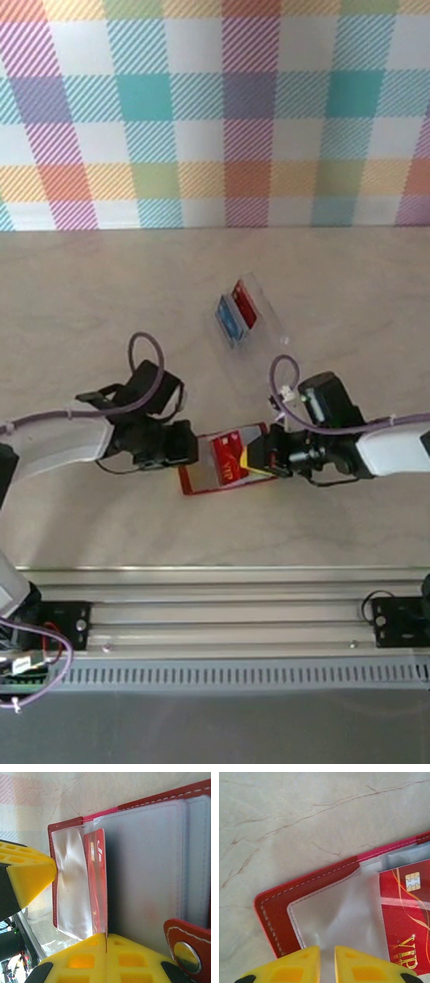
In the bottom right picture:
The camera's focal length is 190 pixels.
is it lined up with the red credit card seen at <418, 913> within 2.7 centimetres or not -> no
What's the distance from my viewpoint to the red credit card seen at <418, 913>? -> 11.4 centimetres
